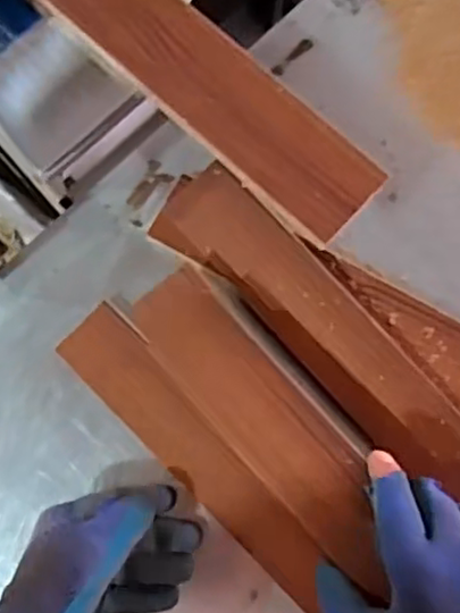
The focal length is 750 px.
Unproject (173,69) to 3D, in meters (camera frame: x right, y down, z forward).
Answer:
(-0.035, -0.139, 0.448)

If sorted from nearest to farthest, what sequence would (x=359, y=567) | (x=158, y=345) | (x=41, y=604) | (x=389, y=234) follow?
1. (x=41, y=604)
2. (x=359, y=567)
3. (x=158, y=345)
4. (x=389, y=234)

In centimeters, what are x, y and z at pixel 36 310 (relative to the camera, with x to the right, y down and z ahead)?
(-14.7, 0.3, 55.3)

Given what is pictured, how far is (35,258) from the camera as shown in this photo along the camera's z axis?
0.563m

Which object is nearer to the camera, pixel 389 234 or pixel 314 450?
pixel 314 450

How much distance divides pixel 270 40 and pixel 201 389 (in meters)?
0.289

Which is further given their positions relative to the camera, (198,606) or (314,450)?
(198,606)

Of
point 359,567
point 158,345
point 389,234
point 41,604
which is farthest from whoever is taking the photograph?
point 389,234

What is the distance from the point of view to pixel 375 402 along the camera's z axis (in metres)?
0.532

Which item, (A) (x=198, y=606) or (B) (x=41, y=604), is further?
(A) (x=198, y=606)

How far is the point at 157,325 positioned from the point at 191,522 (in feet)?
0.496

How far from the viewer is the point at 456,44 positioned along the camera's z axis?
0.608 meters

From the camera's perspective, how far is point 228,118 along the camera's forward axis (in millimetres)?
447

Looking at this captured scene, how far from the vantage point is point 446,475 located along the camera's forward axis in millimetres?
535

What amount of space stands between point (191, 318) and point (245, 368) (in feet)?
0.160

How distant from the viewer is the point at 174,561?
52.8cm

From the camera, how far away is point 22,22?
49.2cm

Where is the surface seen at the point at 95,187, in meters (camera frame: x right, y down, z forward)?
(-0.105, -0.092, 0.579)

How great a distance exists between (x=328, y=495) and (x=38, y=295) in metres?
0.257

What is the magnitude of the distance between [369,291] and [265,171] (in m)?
0.152

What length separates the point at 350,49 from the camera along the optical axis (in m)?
0.601

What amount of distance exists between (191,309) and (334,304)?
10.5 centimetres

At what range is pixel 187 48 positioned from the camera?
1.479ft
